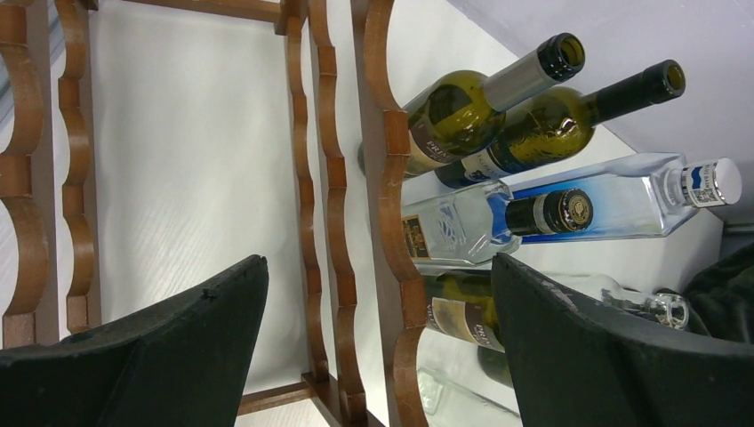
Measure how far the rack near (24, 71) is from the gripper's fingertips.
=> about 273 millimeters
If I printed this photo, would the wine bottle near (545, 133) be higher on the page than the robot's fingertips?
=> yes
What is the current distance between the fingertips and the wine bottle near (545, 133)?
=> about 284 millimeters
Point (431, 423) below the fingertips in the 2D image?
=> yes
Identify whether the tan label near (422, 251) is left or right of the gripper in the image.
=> right
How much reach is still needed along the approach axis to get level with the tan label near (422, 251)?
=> about 129 millimeters
